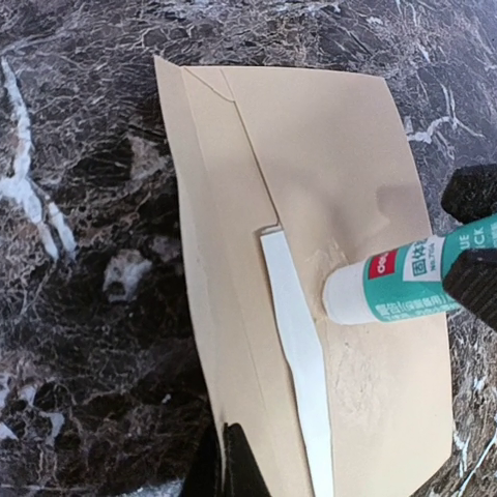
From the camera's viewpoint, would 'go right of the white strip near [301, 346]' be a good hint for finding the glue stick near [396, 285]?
yes

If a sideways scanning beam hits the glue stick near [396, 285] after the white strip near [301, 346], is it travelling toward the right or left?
right

